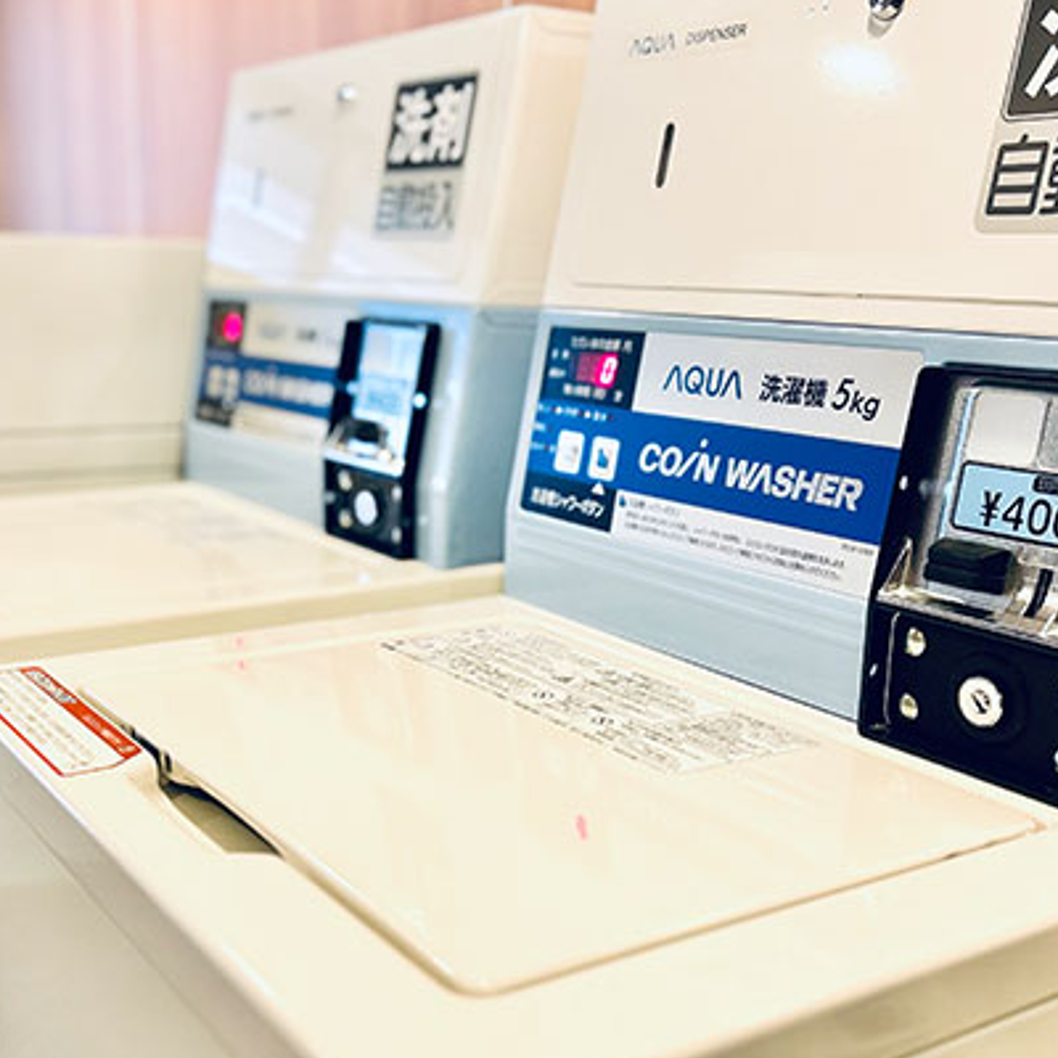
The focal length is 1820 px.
Hey, which is nearer the camera, the warning sticker at 601,696 or the washing machine lid at 543,786?
Answer:
The washing machine lid.
Could you tell me how long the washing machine lid at 543,786 is in the real world?
Answer:
0.378 metres.
